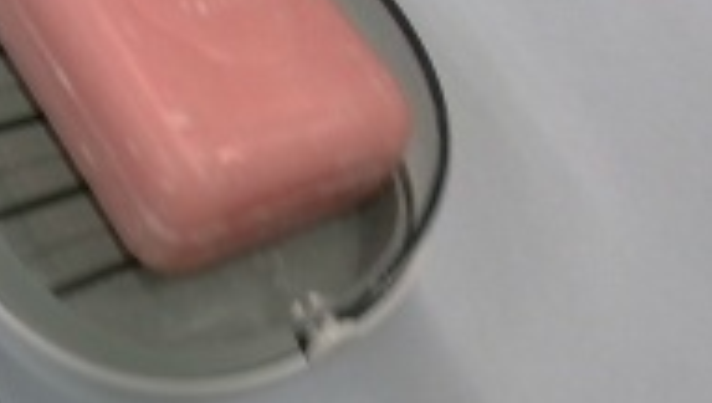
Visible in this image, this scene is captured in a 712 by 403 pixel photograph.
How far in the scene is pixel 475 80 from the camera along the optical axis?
198 millimetres

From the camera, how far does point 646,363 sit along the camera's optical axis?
0.172 meters

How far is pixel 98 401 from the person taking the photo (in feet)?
0.547

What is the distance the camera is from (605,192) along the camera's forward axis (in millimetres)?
187

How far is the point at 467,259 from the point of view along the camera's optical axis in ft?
0.591

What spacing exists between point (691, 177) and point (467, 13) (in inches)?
2.59

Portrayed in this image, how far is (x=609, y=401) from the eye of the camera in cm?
16.8

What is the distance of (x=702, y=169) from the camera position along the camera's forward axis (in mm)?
189

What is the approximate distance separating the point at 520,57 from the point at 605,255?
0.172 feet

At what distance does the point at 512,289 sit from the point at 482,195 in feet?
0.074

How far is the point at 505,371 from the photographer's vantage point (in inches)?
6.72

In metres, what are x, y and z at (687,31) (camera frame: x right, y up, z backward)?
(0.080, 0.041, -0.203)

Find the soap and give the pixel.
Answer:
(177, 46)

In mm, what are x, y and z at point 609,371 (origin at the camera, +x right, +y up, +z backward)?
(54, -36, -171)
